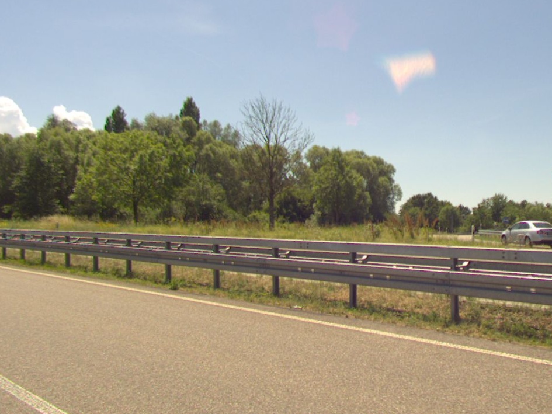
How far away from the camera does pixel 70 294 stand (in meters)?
11.3

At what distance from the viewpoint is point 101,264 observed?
57.9 ft

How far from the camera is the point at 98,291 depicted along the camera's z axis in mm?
11709

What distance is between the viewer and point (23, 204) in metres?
83.6

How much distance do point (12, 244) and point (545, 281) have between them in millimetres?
19156

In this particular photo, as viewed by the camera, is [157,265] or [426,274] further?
[157,265]

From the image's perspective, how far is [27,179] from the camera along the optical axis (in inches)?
3309

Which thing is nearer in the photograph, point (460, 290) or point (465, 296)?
point (460, 290)

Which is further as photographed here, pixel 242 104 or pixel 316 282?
pixel 242 104

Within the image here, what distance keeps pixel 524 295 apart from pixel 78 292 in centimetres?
809

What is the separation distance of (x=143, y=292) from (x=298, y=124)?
102ft

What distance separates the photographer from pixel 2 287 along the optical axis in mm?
12579

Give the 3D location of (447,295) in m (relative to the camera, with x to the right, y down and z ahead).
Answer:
(2.72, 1.37, 8.94)

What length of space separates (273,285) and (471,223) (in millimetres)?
18955

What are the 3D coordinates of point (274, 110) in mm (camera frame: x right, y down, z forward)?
(8, -6653, 41980)

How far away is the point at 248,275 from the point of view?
42.1ft

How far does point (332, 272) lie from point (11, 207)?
275 feet

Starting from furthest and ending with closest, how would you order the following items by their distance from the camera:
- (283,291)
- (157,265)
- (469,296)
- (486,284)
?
(157,265) > (283,291) > (469,296) > (486,284)

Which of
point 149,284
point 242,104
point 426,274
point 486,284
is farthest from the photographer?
point 242,104

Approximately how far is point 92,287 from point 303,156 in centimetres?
3094

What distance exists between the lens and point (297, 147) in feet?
132

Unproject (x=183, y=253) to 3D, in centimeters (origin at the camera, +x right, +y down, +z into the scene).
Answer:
(-191, 97, 1286)

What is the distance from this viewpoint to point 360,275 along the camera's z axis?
874cm
